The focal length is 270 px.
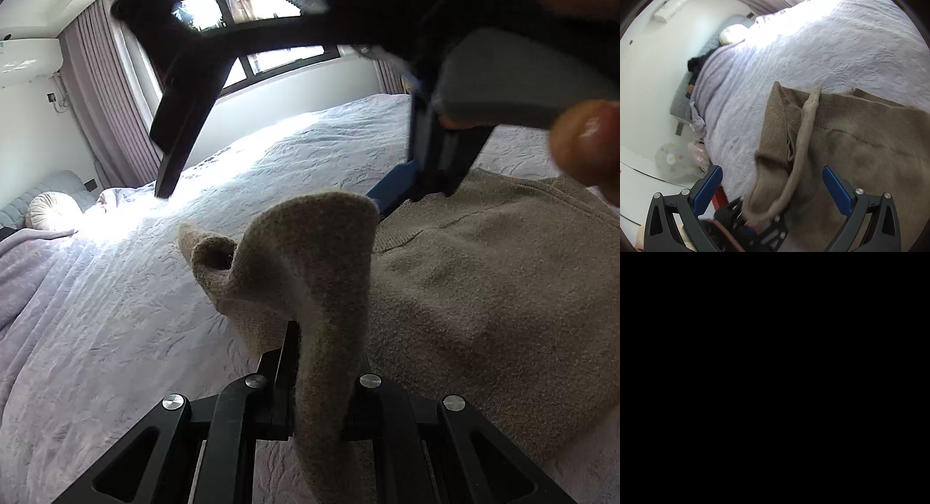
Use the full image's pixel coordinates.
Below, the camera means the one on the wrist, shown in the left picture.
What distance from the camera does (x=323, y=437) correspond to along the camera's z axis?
0.070 meters

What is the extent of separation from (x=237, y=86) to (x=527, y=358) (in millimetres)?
2113

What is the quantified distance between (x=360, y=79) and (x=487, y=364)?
194.0 cm

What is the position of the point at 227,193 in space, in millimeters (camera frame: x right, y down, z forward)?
(-195, -140, 610)

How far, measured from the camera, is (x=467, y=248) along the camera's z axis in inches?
7.20

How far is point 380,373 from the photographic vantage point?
13.4 cm

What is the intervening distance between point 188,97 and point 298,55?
81.55 inches

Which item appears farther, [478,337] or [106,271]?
[106,271]

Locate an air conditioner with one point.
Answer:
[14,64]

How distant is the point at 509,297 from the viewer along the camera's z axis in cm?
13.2

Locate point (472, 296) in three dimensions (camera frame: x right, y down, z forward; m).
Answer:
(0.100, 0.027, 0.144)

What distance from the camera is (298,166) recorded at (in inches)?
21.23

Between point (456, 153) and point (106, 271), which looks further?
point (106, 271)

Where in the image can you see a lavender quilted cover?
(93, 332)

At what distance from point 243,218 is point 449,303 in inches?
14.09

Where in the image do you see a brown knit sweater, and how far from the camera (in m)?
[488, 288], 0.145 m

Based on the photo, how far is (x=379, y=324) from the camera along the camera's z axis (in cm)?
16.0

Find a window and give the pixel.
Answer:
[242, 4]

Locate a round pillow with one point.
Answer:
[52, 213]

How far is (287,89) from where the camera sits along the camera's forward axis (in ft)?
5.231

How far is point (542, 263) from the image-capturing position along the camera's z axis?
140 millimetres
